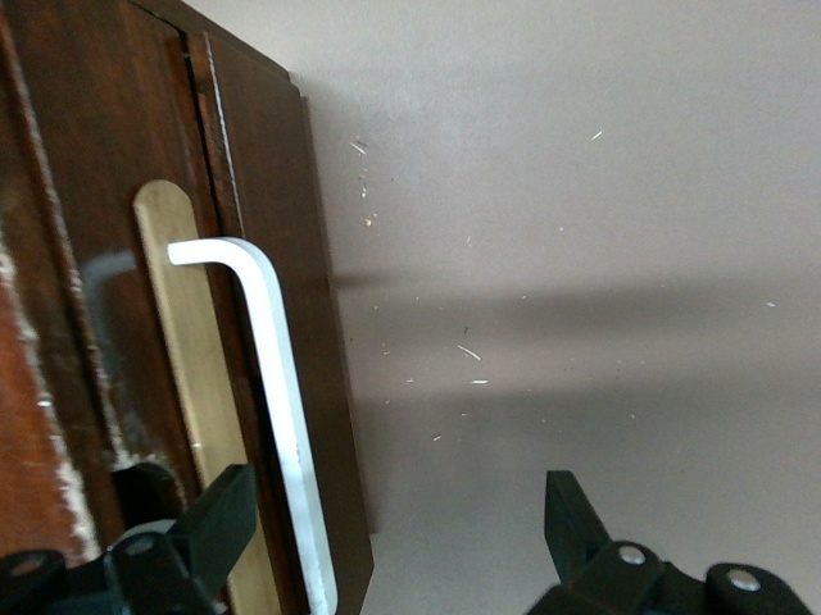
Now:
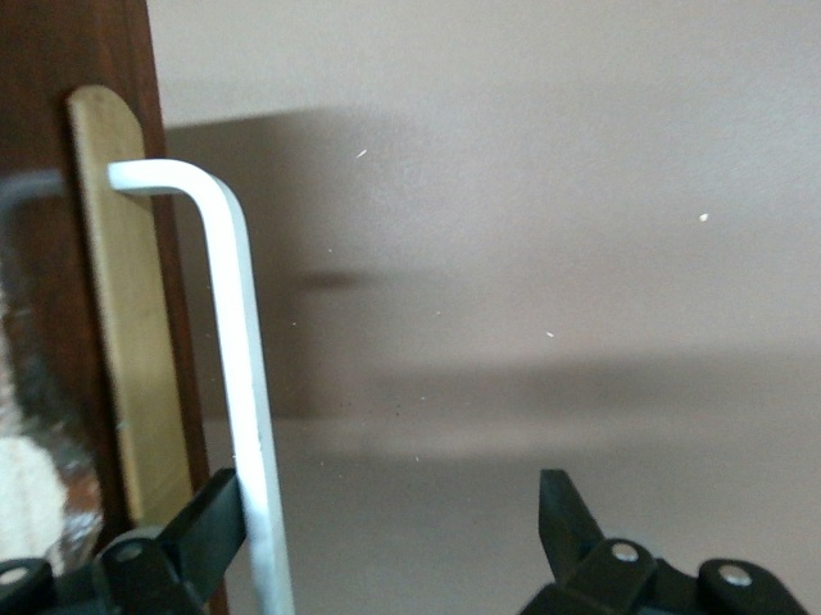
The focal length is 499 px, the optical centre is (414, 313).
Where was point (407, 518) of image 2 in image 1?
[620, 467]
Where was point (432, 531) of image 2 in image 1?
[643, 478]
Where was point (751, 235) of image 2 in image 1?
out of view
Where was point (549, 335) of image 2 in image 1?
[773, 303]
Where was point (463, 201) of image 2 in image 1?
[698, 177]
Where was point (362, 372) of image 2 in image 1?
[587, 339]
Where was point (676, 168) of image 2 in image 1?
out of view
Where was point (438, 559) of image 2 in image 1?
[645, 502]
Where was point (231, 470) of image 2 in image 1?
on the gripper
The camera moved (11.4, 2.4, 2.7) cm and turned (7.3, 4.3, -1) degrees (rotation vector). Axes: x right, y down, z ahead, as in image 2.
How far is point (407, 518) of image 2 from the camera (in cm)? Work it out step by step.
In image 1: (620, 467)
Lens distortion: small
Without the rotation = (620, 467) rotated by (-7.3, -4.3, 1) degrees = (583, 538)
Shift in x = 583 - 407 = 176 px
Pixels from centre = 583 - 414 = 169 px
Depth = (focal length × move right - pixels from centre × move ahead) / shift = (499 × 11.4 - 169 × 2.7) / 176 = (5688.6 - 456.3) / 176 = 5232.3 / 176 = 29.7 cm
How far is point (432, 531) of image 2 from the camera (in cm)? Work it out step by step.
In image 1: (643, 478)
Lens distortion: small
Without the rotation = (643, 478) rotated by (-7.3, -4.3, 1) degrees = (606, 549)
Shift in x = 606 - 432 = 174 px
Pixels from centre = 606 - 414 = 192 px
Depth = (focal length × move right - pixels from centre × move ahead) / shift = (499 × 11.4 - 192 × 2.7) / 174 = (5688.6 - 518.4) / 174 = 5170.2 / 174 = 29.7 cm
